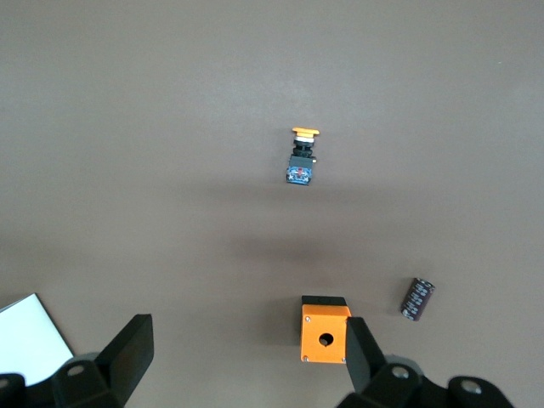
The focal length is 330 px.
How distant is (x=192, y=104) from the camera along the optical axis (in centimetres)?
48.5

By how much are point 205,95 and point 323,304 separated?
367 mm

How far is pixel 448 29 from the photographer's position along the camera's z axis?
1.484 feet

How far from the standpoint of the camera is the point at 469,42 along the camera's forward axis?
0.455m

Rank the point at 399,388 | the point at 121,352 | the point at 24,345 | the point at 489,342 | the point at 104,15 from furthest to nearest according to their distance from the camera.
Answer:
1. the point at 489,342
2. the point at 24,345
3. the point at 104,15
4. the point at 121,352
5. the point at 399,388

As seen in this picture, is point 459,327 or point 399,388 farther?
point 459,327

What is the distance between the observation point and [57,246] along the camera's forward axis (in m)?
0.539

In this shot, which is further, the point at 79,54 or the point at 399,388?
the point at 79,54

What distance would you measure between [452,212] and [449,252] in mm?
65

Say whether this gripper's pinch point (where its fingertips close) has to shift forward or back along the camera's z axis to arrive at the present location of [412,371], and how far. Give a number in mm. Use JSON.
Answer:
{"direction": "back", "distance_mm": 58}

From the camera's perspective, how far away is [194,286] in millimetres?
544

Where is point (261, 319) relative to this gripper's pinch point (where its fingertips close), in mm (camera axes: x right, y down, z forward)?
(-11, 132, 388)

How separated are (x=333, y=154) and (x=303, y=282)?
0.693 feet

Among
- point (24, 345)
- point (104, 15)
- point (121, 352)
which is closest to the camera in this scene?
point (121, 352)

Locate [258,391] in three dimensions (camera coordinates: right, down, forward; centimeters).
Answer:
(-2.7, 33.1, 58.2)

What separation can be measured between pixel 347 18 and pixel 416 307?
17.34 inches

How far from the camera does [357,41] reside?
0.460 m

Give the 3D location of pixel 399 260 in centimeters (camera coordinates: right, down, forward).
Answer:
(19.9, 8.8, 52.3)

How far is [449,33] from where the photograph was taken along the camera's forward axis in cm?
45.4

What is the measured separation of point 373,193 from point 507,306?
0.967 ft

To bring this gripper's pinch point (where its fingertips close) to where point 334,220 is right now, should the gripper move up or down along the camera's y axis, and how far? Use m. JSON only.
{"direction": "up", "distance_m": 0.036}

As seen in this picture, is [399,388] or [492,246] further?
[492,246]

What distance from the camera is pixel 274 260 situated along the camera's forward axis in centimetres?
53.0

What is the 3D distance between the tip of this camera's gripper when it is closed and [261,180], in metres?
0.355

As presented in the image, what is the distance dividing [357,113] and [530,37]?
0.254 meters

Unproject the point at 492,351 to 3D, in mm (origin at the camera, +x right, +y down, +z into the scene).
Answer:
(369, 247, 549)

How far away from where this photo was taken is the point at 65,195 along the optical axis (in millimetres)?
521
